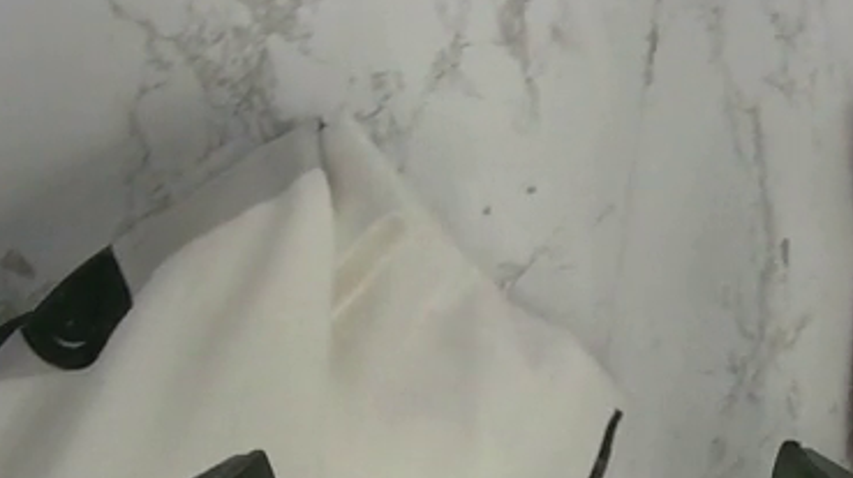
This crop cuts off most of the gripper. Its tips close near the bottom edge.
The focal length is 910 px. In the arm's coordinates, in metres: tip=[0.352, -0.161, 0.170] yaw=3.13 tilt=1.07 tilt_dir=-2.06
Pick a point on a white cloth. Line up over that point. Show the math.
White cloth: at (308, 326)
Spot straight below the gripper: (250, 437)
Offset right in the image ≈ 0.015 m
Offset up in the image ≈ 0.029 m
Image right, in the arm's axes = (cos(yaw), sin(yaw)) = (cos(3.13), sin(3.13)) = (-1.000, 0.012)
Image up, in the arm's axes = (-sin(yaw), cos(yaw)) = (-0.012, -1.000)
Move = offset right · image right + offset up · image up = 0.015 · (-1.000, 0.012) + 0.029 · (-0.012, -1.000) = (-0.015, -0.029) m
Goal = tip + move = (0.352, -0.161) + (-0.015, -0.029) = (0.337, -0.190) m
Distance to move = √((-0.015)² + (-0.029)²) = 0.033 m
Lined up to begin with (within 0.02 m)? 0.033 ≥ 0.02, so no
